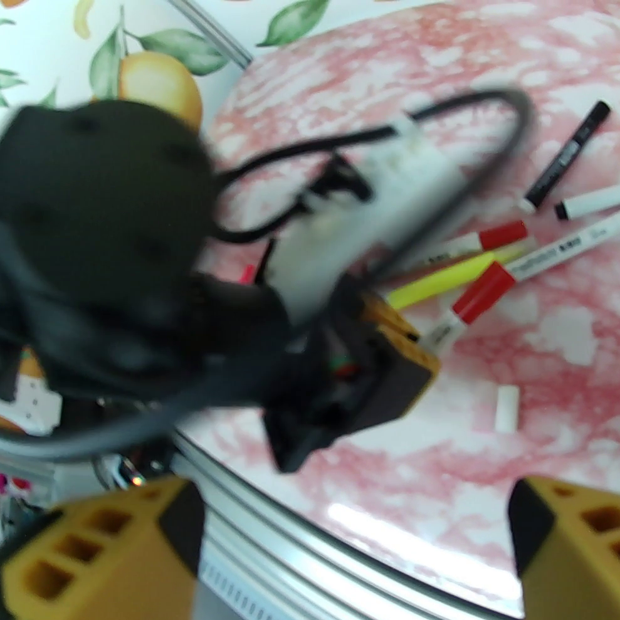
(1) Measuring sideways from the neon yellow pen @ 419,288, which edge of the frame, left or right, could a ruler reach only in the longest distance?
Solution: left
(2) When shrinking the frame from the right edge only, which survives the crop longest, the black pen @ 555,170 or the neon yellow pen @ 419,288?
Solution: the neon yellow pen
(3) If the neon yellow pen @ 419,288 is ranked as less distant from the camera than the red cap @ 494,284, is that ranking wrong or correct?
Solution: wrong
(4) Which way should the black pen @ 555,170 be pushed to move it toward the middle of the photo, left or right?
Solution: left
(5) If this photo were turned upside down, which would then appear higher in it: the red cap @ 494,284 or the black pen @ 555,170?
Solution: the red cap
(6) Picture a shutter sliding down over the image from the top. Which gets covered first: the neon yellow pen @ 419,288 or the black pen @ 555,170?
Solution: the black pen
